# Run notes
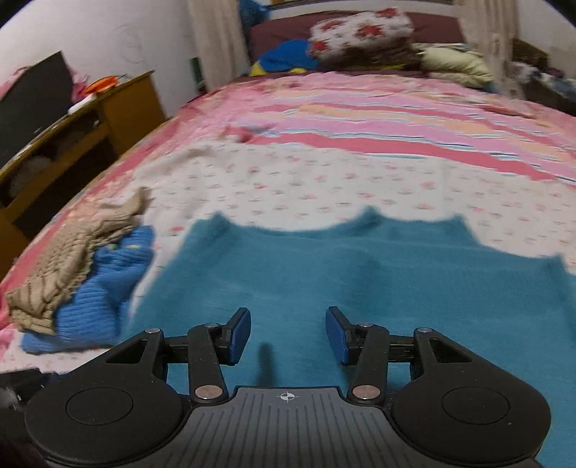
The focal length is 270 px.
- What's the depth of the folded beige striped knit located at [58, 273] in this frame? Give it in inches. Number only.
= 9.1
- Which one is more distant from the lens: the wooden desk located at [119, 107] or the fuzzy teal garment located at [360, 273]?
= wooden desk
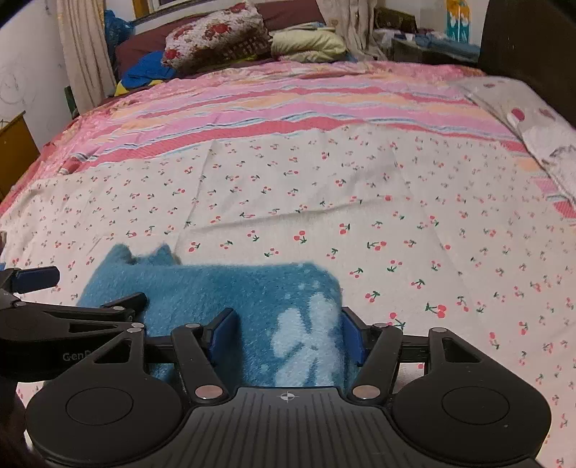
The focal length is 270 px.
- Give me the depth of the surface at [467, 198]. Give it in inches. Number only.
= 11.4
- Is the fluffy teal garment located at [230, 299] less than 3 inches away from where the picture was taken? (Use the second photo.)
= Nope.
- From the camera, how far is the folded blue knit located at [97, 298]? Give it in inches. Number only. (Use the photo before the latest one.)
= 9.2
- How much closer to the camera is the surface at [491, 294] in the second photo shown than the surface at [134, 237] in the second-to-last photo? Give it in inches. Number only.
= 5.5
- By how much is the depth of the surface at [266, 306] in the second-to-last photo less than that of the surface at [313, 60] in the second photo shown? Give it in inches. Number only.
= 37.3
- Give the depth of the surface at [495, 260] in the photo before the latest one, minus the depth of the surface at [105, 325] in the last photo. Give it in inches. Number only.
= 3.7
